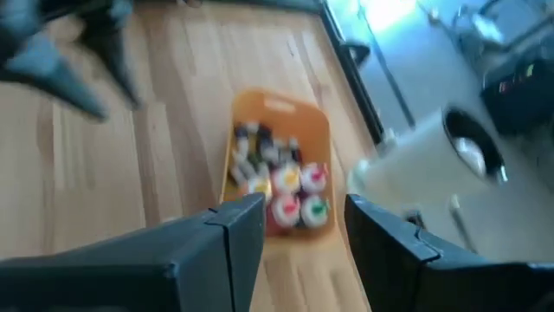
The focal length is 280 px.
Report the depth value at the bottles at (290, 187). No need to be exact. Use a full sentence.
From the viewpoint of this photo, the bottles at (290, 187) is 320 mm away.

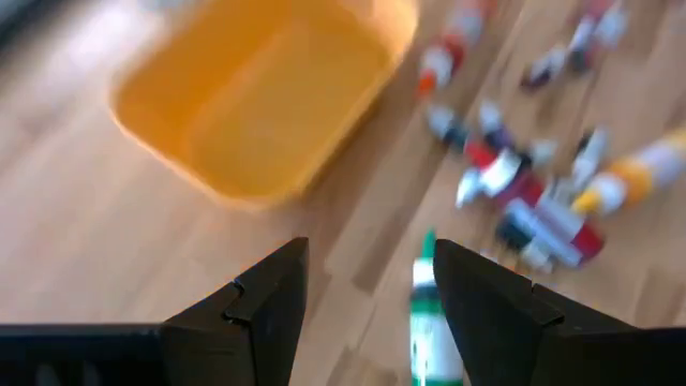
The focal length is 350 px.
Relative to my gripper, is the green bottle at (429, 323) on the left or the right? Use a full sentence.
The lateral correction needed for the green bottle at (429, 323) is to the right.

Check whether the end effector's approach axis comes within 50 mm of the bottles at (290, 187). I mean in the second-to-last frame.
No

